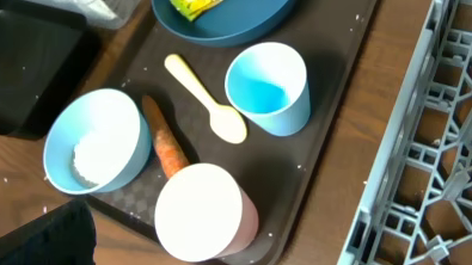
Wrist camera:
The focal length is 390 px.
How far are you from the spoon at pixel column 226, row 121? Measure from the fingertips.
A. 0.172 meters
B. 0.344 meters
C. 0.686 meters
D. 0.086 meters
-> B. 0.344 meters
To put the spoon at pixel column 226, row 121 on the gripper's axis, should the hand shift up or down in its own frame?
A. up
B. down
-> B. down
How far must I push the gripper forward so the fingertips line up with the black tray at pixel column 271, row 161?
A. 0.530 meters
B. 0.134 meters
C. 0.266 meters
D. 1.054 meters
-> C. 0.266 meters
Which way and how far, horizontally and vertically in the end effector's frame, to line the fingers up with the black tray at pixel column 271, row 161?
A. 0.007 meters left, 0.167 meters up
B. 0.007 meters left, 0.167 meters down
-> B. 0.007 meters left, 0.167 meters down
